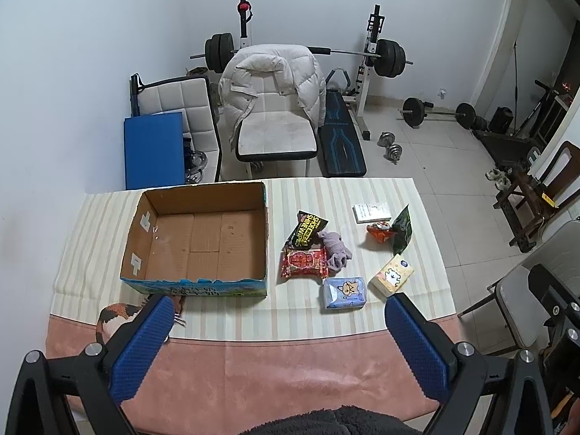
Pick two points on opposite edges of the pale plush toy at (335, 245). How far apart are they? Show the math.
Physical size ≈ 9.6 cm
Endpoints: (331, 231), (342, 267)
Size in pixels = √((342 − 331)² + (267 − 231)²) = 38 px
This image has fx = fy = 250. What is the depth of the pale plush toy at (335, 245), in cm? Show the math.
Distance from the camera = focal length × physical size / size in pixels = 250 × 9.6 / 38 = 63.2 cm
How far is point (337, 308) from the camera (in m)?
0.55
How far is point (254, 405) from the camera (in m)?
0.44
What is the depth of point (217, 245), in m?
0.65
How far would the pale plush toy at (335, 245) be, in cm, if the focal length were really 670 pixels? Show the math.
Distance from the camera = focal length × physical size / size in pixels = 670 × 9.6 / 38 = 169.3 cm
